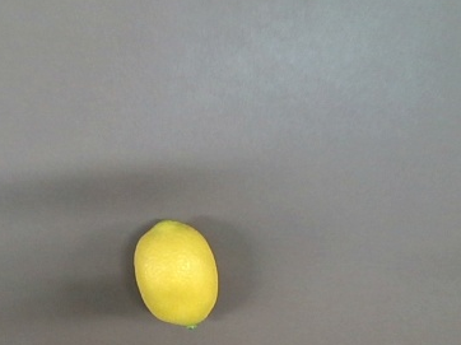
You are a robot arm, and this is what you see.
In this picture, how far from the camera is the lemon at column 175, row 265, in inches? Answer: About 14.7 in
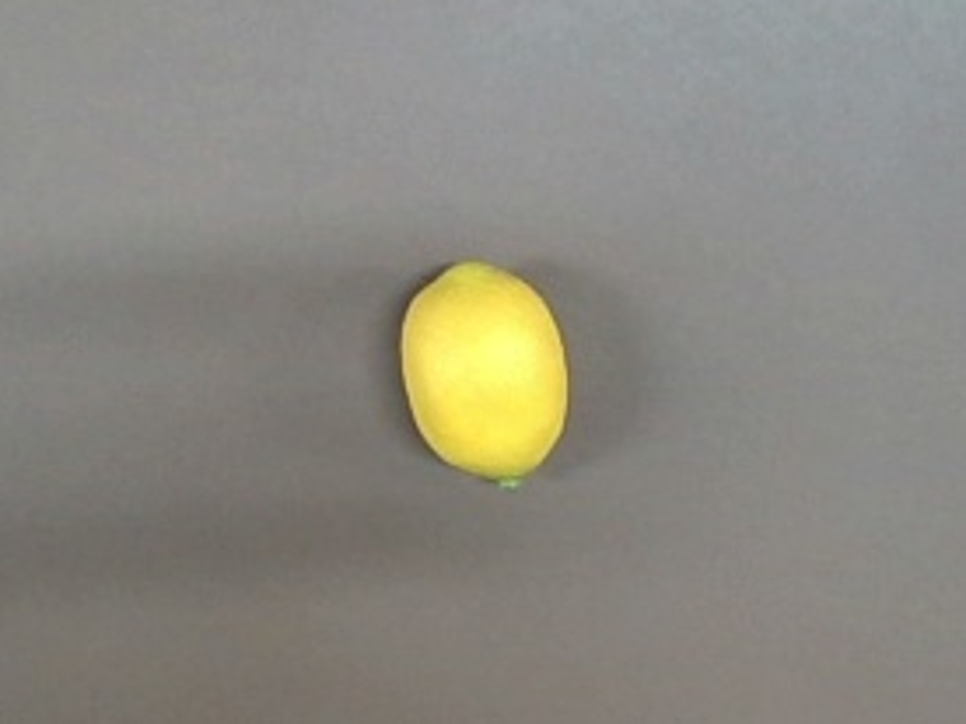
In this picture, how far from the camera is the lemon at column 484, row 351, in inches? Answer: About 20.0 in
